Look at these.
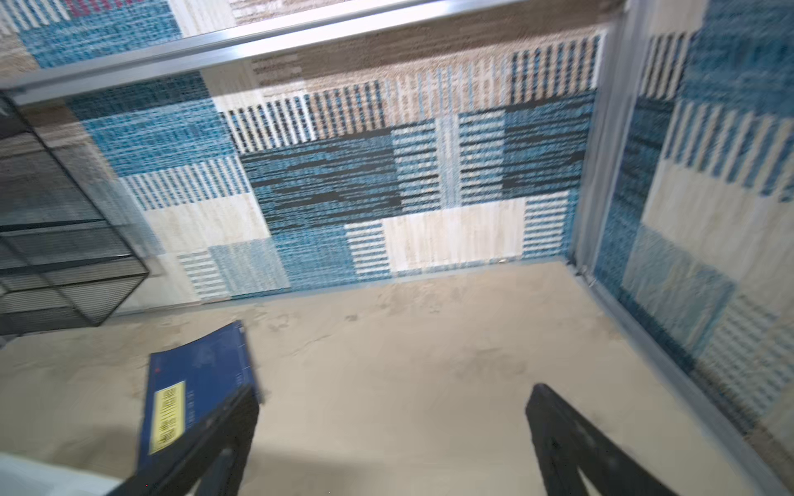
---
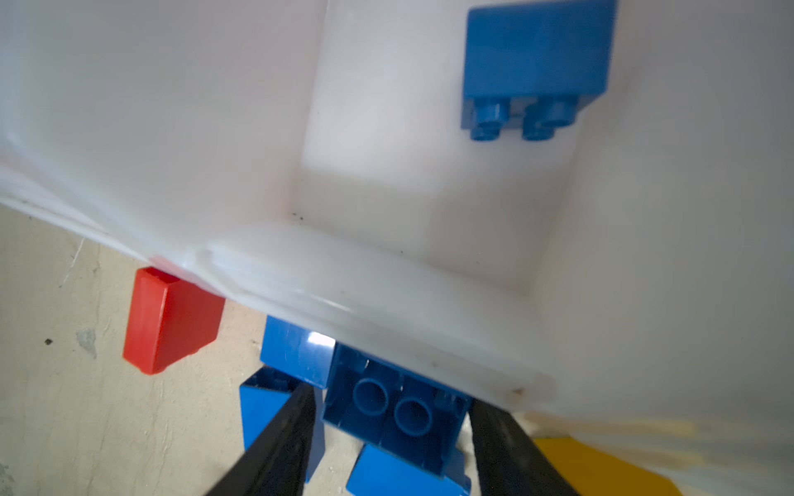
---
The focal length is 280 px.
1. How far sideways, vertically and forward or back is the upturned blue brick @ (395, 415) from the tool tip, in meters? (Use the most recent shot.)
right by 0.002, then down by 0.008, then forward by 0.002
